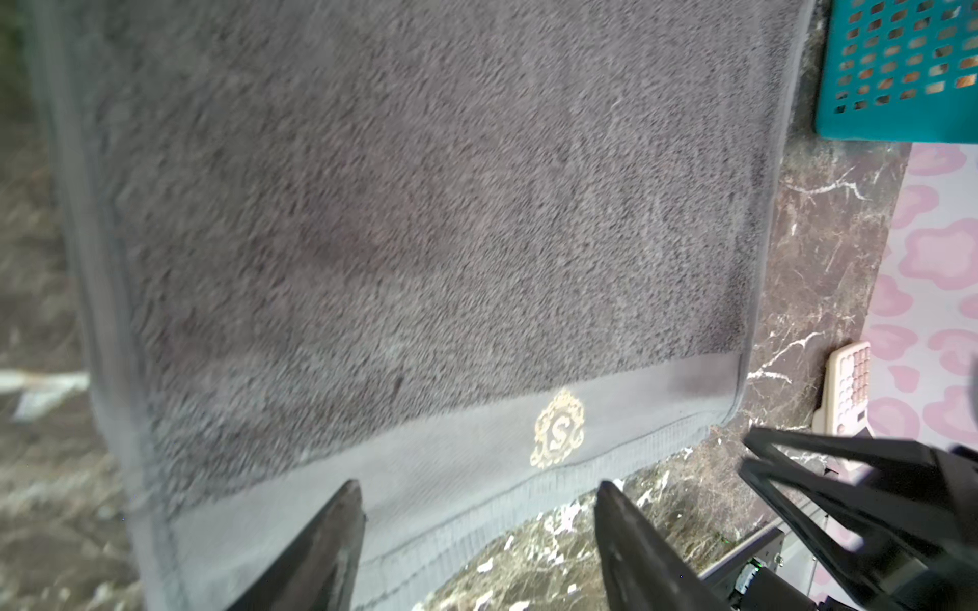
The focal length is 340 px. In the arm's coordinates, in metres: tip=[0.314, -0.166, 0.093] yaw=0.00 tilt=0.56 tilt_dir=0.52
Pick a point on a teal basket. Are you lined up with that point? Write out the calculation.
Teal basket: pixel (871, 66)
Spot straight below the gripper: (390, 386)
Error right in the picture ≈ 0.390 m
Error up in the picture ≈ 0.189 m
Picture right, in the arm's axes = (cos(yaw), sin(yaw)) = (cos(0.00), sin(0.00)) = (1.000, 0.000)
Picture up, in the arm's axes = (-sin(yaw), cos(yaw)) = (0.000, 1.000)
Move = error right · picture right + error up · picture up = 0.390 · (1.000, 0.000) + 0.189 · (0.000, 1.000) = (0.390, 0.189) m
New position = tip + move = (0.314, -0.166) + (0.390, 0.189) = (0.704, 0.023) m
Distance to move = √(0.390² + 0.189²) = 0.433 m
Lined up (within 0.02 m)? 0.433 ≥ 0.02, so no
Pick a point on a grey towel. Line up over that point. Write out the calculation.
Grey towel: pixel (419, 225)
Spot straight below the gripper: (390, 386)
Error right in the picture ≈ 0.016 m
Error up in the picture ≈ 0.070 m
Picture right, in the arm's axes = (cos(yaw), sin(yaw)) = (cos(0.00), sin(0.00)) = (1.000, 0.000)
Picture up, in the arm's axes = (-sin(yaw), cos(yaw)) = (0.000, 1.000)
Move = error right · picture right + error up · picture up = 0.016 · (1.000, 0.000) + 0.070 · (0.000, 1.000) = (0.016, 0.070) m
New position = tip + move = (0.314, -0.166) + (0.016, 0.070) = (0.330, -0.096) m
Distance to move = √(0.016² + 0.070²) = 0.072 m
Lined up already (within 0.02 m)? 0.072 ≥ 0.02, so no
